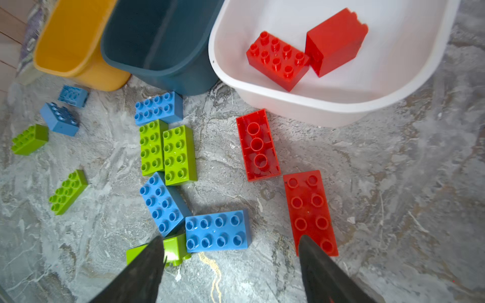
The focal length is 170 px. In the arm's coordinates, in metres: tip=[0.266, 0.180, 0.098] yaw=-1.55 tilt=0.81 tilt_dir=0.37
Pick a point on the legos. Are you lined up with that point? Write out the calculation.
Legos: at (179, 154)
Going straight down, the gripper lands at: (257, 224)
Offset right in the picture ≈ -0.081 m
Offset up in the picture ≈ 0.070 m
Picture right, in the arm's axes = (cos(yaw), sin(yaw)) = (cos(-1.55), sin(-1.55)) = (0.021, -1.000)
Picture up, in the arm's axes = (-sin(yaw), cos(yaw)) = (1.000, 0.021)
Move = offset right × picture right + offset up × picture up = -0.081 × (0.021, -1.000) + 0.070 × (1.000, 0.021) = (0.068, 0.082) m
Goal = tip + move = (0.266, 0.180) + (0.068, 0.082) = (0.334, 0.262) m
Distance to move = √(0.068² + 0.082²) = 0.107 m
Lined up (within 0.02 m)? 0.107 ≥ 0.02, so no
